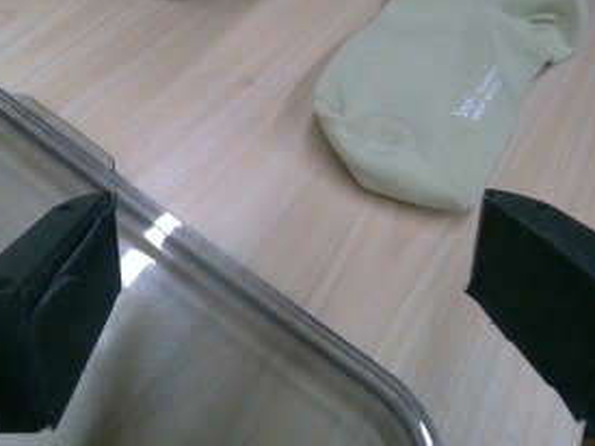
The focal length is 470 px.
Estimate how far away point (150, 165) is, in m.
0.15
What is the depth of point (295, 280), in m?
0.14
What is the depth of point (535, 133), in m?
0.20
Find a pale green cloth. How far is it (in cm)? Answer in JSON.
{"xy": [427, 76], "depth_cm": 20.1}
